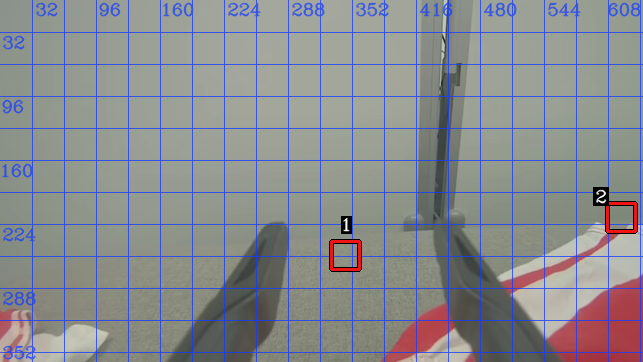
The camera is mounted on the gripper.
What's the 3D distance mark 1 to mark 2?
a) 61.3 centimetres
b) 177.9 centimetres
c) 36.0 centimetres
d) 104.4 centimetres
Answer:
a
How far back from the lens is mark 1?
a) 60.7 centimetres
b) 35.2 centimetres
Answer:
b
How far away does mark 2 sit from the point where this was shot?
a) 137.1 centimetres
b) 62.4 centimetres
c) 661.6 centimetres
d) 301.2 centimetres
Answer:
b
